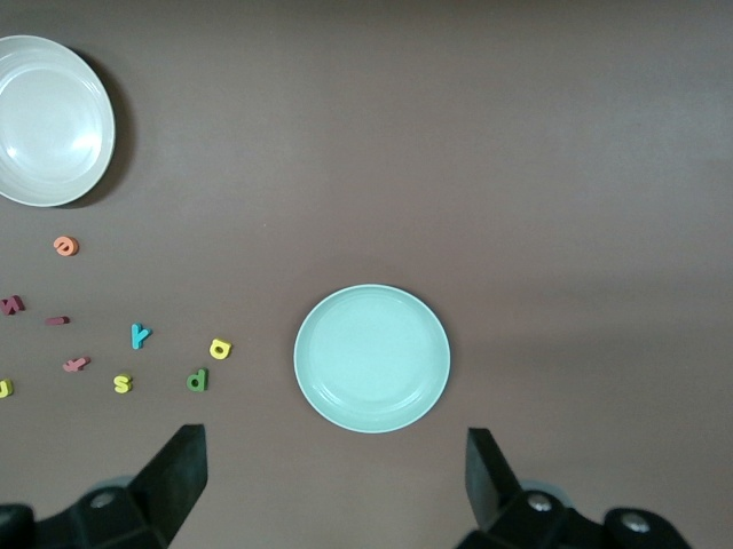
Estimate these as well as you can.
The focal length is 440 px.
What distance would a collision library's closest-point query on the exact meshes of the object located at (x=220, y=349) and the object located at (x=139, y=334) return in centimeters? 8.3
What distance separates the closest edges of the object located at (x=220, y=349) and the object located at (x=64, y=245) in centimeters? 21.4
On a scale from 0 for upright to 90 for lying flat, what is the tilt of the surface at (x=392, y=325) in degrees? 87
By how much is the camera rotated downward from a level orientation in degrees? 80
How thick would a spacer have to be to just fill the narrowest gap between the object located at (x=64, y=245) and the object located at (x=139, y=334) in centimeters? 11.9
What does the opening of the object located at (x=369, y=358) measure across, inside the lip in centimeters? 18.9
